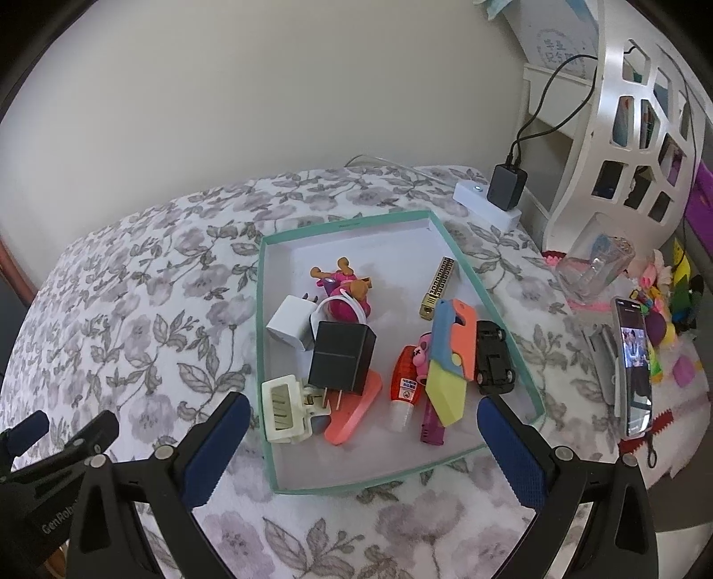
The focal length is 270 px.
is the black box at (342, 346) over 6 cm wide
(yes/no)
No.
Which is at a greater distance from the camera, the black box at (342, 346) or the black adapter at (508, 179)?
The black adapter.
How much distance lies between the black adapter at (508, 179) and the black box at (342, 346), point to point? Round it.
0.33 m.
